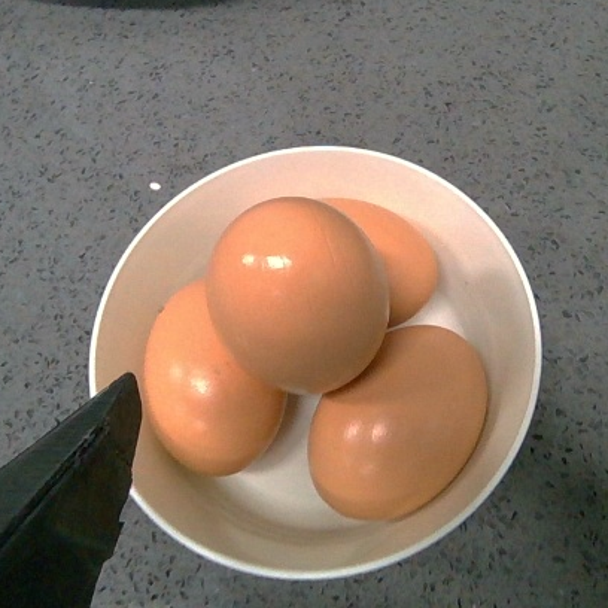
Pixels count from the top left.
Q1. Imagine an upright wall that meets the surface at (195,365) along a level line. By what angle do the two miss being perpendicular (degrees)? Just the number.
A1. 9

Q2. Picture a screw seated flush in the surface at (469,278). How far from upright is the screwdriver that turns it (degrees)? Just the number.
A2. 54

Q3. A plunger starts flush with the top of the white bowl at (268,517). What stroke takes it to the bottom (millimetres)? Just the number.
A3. 38

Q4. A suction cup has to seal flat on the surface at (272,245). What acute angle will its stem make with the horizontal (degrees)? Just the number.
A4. 77

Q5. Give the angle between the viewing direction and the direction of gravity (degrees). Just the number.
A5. 25

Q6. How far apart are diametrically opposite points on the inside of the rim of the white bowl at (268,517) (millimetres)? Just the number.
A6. 112

